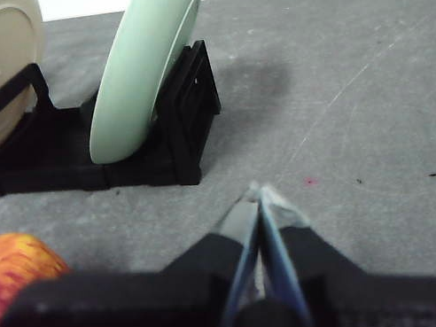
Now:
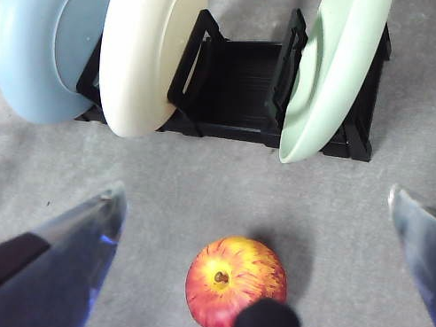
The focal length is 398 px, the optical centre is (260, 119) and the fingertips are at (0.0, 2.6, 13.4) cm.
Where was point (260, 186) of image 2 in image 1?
[68, 228]
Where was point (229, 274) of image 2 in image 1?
out of view
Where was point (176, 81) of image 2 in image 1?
out of view
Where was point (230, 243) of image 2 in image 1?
out of view
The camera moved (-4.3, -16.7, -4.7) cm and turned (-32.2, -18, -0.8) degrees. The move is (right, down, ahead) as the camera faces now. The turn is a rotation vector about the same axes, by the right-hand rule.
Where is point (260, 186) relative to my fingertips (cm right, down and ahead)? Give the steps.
In image 1: (68, 228)
Lens distortion: small
Without the rotation = (68, 228) rotated by (32.2, 18, 0.8) degrees = (207, -5)
Shift in y = -5 − 186 = -191 px
Pixels from centre = -5 − 119 = -124 px
Depth = (focal length × move down − pixels from centre × move ahead) / shift = (398 × (-16.7) − (-124) × (-4.7)) / (-191) = (-6646.6 − 582.8) / (-191) = -7229.4 / (-191) = 37.9 cm
Right of the camera = (x − centre x) × depth / focal length = (260 − 260) × 37.9 / 398 = 0.0 cm
Down from the camera = (y − centre y) × depth / focal length = (186 − 119) × 37.9 / 398 = 6.4 cm
From the fingertips = (right, down, depth) − fingertips = (0.0, 6.4, 37.9) − (0.0, 2.6, 13.4) = (0.0, 3.8, 24.5) cm
Between the fingers? no
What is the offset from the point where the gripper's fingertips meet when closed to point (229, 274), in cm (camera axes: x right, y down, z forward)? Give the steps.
In image 1: out of view, so can't triangulate
Depth by eye ≈ 28.6 cm
Right of the camera = (x − centre x) × depth / focal length = (229 − 260) × 28.6 / 398 = -2.2 cm
Down from the camera = (y − centre y) × depth / focal length = (274 − 119) × 28.6 / 398 = 11.1 cm
From the fingertips = (right, down, depth) − fingertips = (-2.2, 11.1, 28.6) − (0.0, 2.6, 13.4) = (-2.2, 8.5, 15.2) cm
Between the fingers? no
